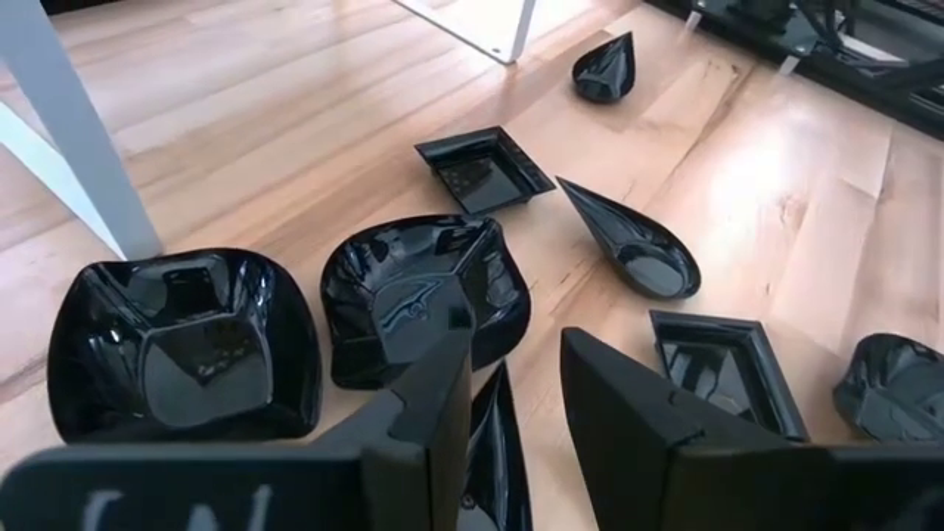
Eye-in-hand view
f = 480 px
Gripper-view vertical move to the leaf-shaped plate at pixel (494, 441) ... Down
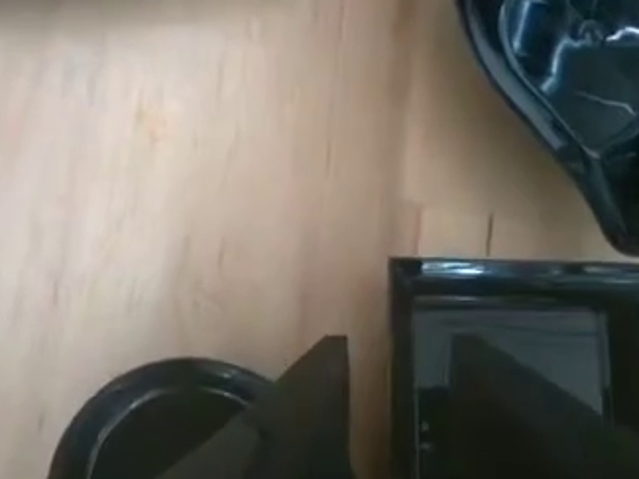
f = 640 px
Gripper-view vertical move to the lobed plate at pixel (636, 32) ... Up
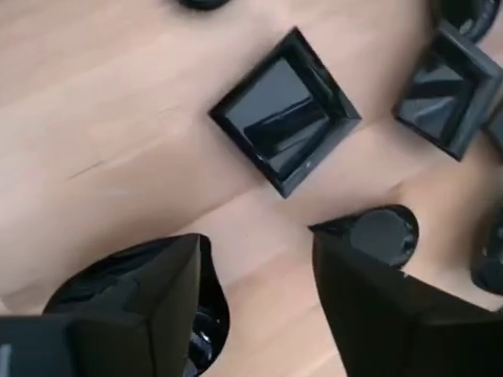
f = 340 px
Gripper-view vertical move to the square dish at pixel (287, 110) ... Up
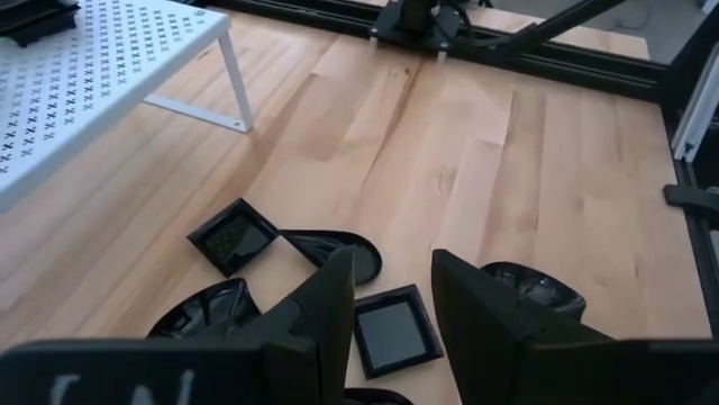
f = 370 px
Gripper-view vertical move to the square plate at pixel (391, 330) ... Down
